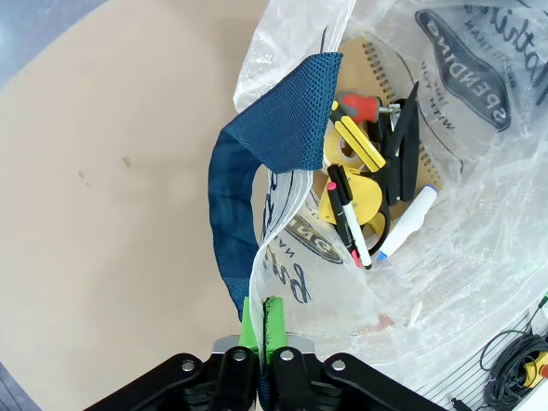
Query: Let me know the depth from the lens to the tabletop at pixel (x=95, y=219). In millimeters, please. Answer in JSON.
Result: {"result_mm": 340}
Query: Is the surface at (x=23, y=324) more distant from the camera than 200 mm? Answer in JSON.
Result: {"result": true}
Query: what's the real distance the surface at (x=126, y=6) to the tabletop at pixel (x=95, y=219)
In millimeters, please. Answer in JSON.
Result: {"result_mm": 252}
